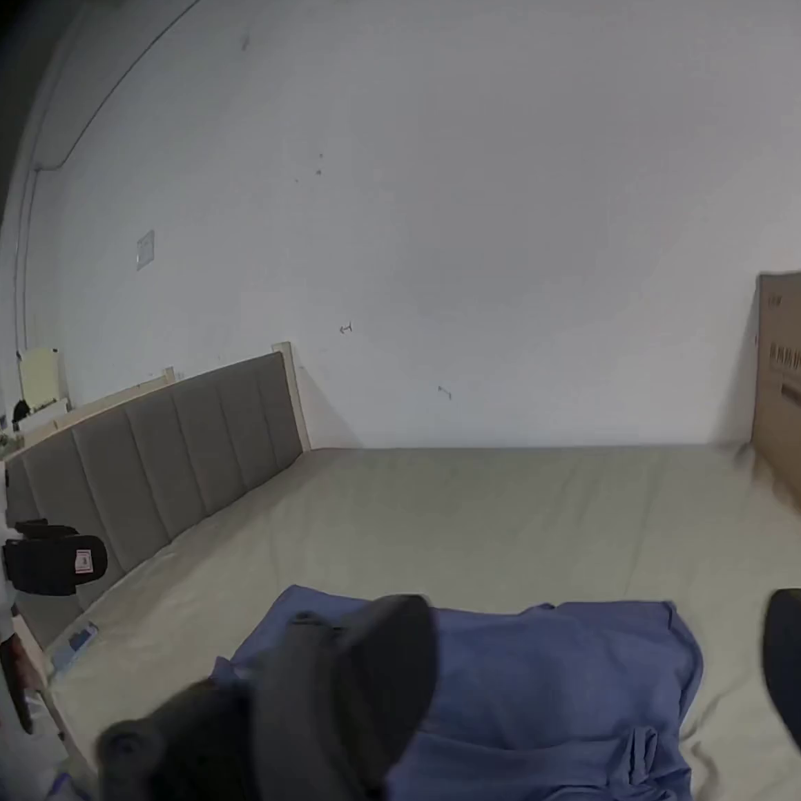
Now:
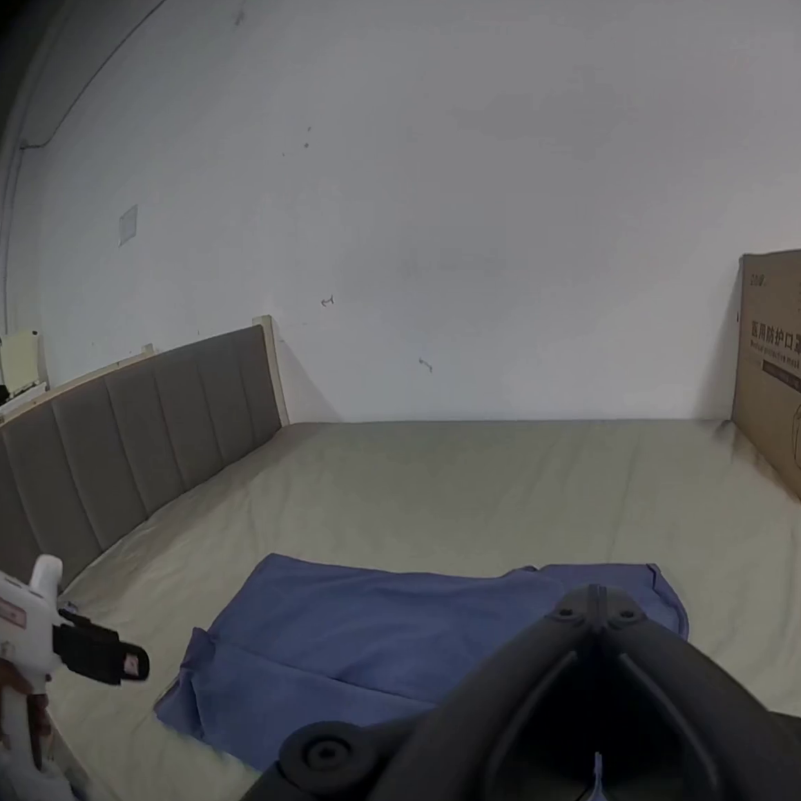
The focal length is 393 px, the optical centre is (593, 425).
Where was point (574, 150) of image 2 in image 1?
[586, 174]
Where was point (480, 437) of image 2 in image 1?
[499, 465]
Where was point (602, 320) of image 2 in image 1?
[619, 346]
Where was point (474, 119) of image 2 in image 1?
[484, 145]
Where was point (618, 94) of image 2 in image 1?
[628, 115]
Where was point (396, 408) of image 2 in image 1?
[416, 434]
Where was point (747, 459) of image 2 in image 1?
[767, 485]
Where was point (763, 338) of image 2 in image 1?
[781, 360]
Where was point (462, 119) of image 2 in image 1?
[473, 146]
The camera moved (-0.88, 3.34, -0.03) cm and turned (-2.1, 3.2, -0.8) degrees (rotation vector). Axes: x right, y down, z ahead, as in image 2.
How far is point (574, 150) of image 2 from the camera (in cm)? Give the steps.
Same point in image 1: (586, 174)
Lens distortion: too large to triangulate
Estimated depth ≈ 89.6 cm
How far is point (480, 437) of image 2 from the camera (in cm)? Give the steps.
Same point in image 1: (499, 465)
Lens distortion: small
With the camera's turn undone = (499, 465) rotated by (2.1, -3.2, 0.8) degrees = (475, 450)
Shift in y = 450 - 437 = 13 px
Pixels from centre = 450 - 425 = 25 px
Depth = (focal length · move down - pixels from centre · move ahead) / shift = (393 · 3.34 - 25 · (-0.03)) / 13 = (1312.62 - (-0.75)) / 13 = 1313.37 / 13 = 101.0 cm
